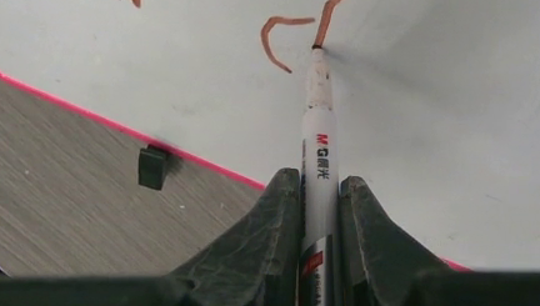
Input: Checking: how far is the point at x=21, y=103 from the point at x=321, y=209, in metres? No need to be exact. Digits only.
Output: 0.26
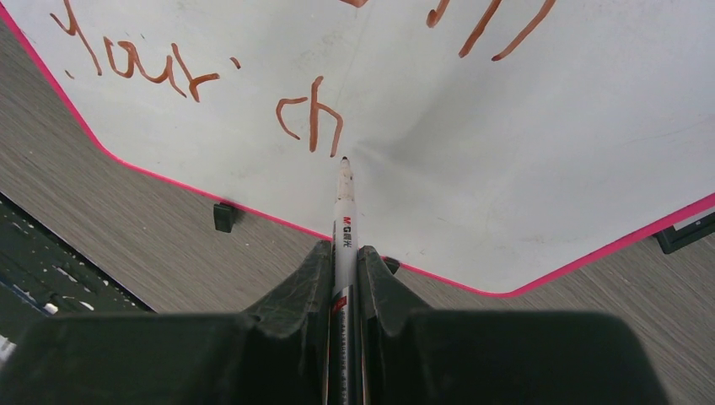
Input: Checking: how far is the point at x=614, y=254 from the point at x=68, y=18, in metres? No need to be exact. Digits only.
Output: 0.42
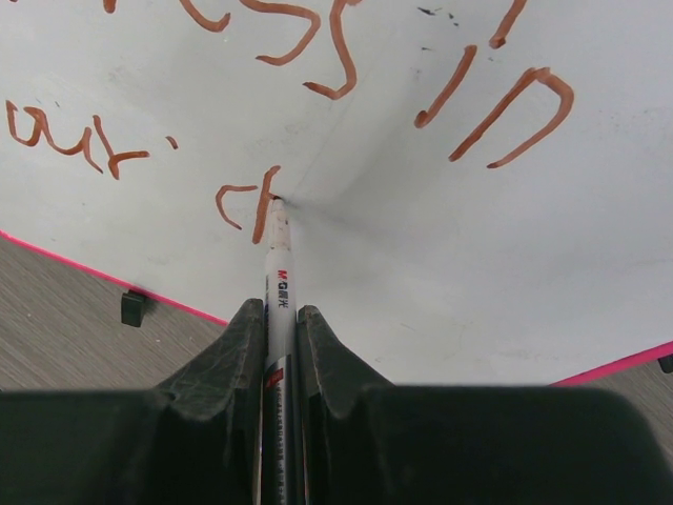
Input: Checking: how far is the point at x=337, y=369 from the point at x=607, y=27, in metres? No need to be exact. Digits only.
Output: 0.10
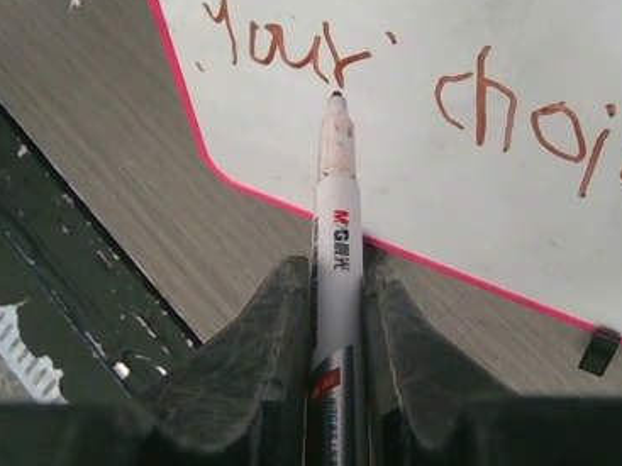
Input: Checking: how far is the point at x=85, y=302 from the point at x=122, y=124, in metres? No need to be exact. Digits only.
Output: 0.13
